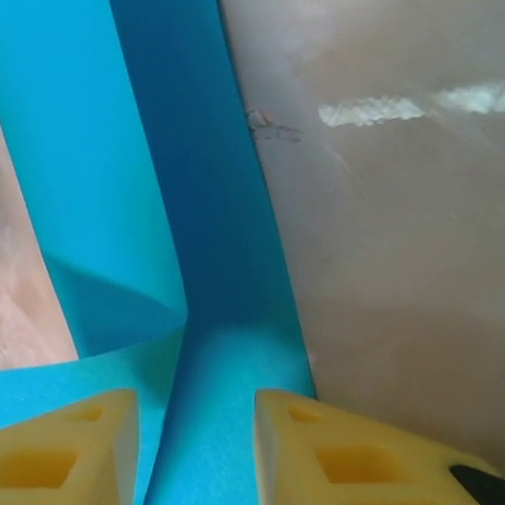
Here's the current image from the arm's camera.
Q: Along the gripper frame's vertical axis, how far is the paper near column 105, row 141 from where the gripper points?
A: Up: 4cm
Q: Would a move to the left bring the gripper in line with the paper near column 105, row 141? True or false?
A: True
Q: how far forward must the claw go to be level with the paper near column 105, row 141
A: 5cm
